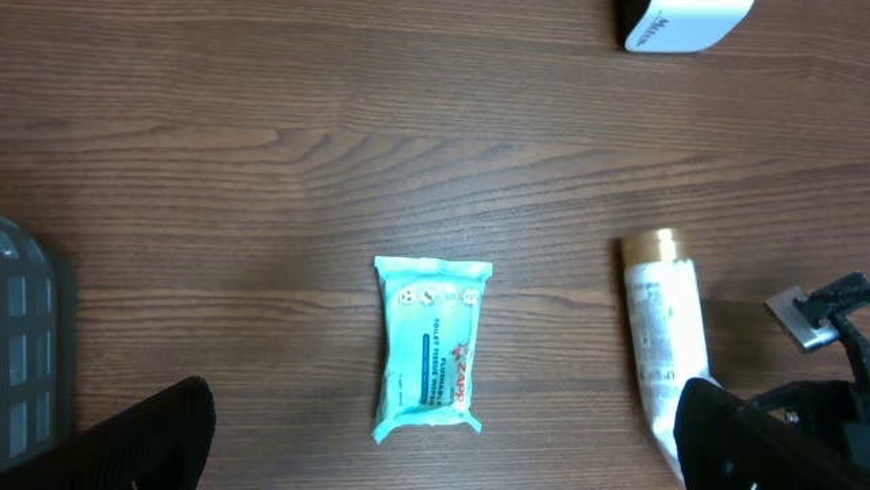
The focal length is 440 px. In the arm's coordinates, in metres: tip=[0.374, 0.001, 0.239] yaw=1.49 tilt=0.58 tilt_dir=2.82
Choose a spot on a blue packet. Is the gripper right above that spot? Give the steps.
Blue packet: at (430, 286)
Where the gripper would land: (387, 327)
Gap right in the picture ~ 0.030 m
Gap up in the picture ~ 0.029 m
Picture right, in the arm's axes = (cos(yaw), sin(yaw)) = (cos(1.49), sin(1.49)) = (0.081, 0.997)
Picture up, in the arm's axes = (-sin(yaw), cos(yaw)) = (-0.997, 0.081)
Move = gap right * picture right + gap up * picture up = 0.030 * (0.081, 0.997) + 0.029 * (-0.997, 0.081) = (-0.026, 0.032) m
Goal = tip + move = (0.374, 0.001) + (-0.026, 0.032) = (0.348, 0.033) m
Length of the move = sqrt((-0.026)**2 + 0.032**2) = 0.041 m
Lined up (within 0.02 m)? 0.041 >= 0.02, so no
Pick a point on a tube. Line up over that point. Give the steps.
Tube: at (662, 300)
Where the gripper would land: (387, 327)
Gap right in the picture ~ 0.200 m
Gap up in the picture ~ 0.020 m
Picture right, in the arm's axes = (cos(yaw), sin(yaw)) = (cos(1.49), sin(1.49)) = (0.081, 0.997)
Picture up, in the arm's axes = (-sin(yaw), cos(yaw)) = (-0.997, 0.081)
Move = gap right * picture right + gap up * picture up = 0.200 * (0.081, 0.997) + 0.020 * (-0.997, 0.081) = (-0.004, 0.201) m
Goal = tip + move = (0.374, 0.001) + (-0.004, 0.201) = (0.370, 0.202) m
Length of the move = sqrt((-0.004)**2 + 0.201**2) = 0.201 m
Lined up before the move (within 0.02 m)? 0.201 >= 0.02, so no
